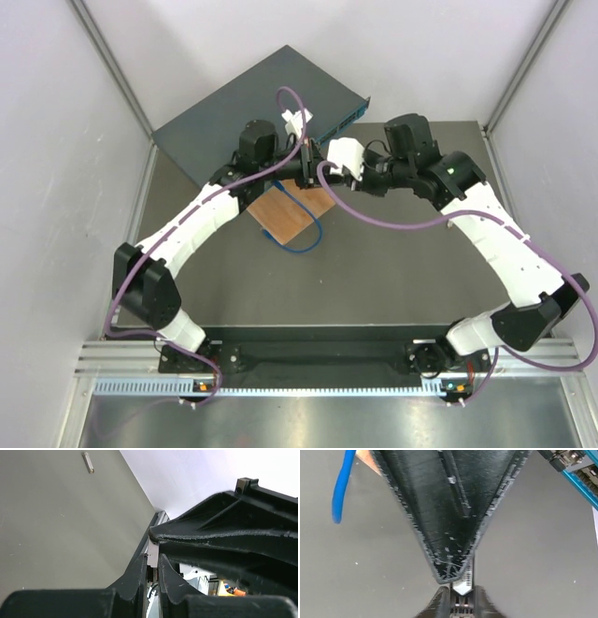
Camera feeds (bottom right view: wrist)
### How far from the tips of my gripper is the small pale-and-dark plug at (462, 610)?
1.0 centimeters

